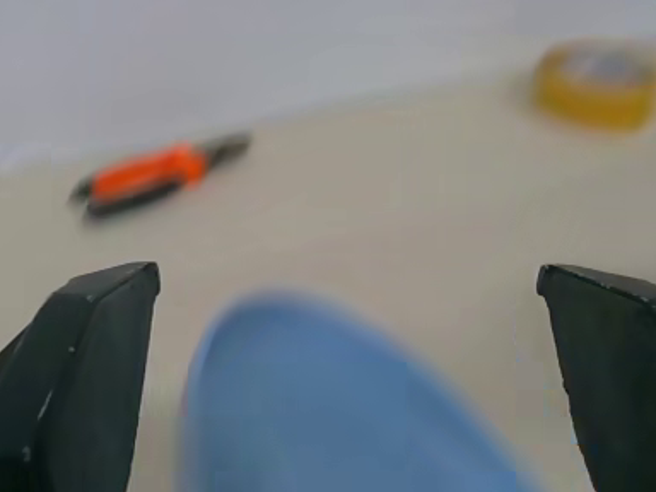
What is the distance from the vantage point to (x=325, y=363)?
0.267m

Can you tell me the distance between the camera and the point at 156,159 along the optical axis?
50.5cm

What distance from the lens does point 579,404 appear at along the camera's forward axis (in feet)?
0.308

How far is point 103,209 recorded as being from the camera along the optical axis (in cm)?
48.3

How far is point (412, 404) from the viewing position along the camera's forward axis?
0.279 m

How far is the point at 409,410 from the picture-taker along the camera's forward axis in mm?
277
